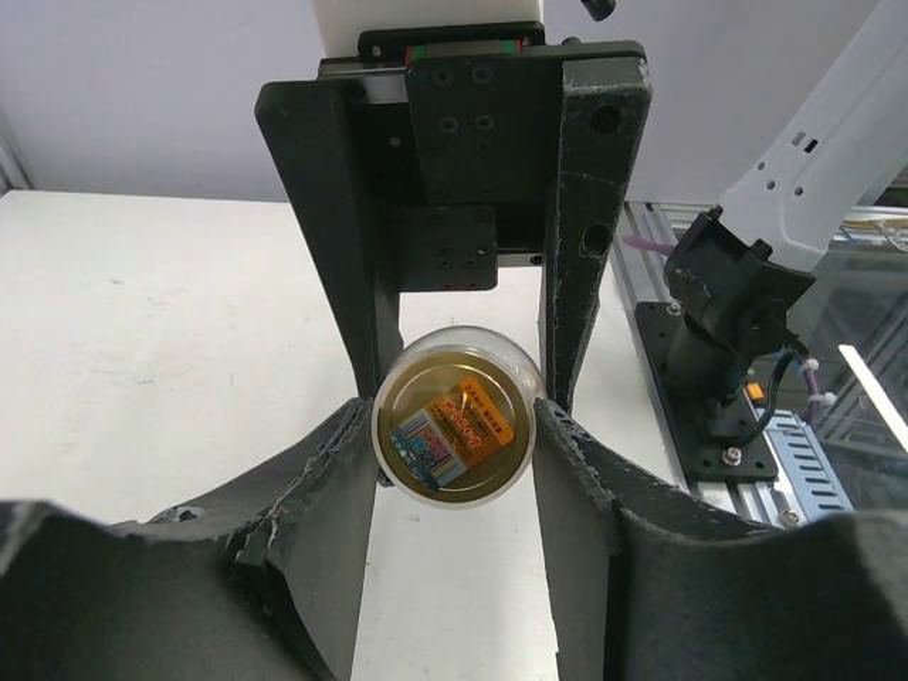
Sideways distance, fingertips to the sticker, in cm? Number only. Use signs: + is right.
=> 0.1
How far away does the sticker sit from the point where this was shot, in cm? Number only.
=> 13.3
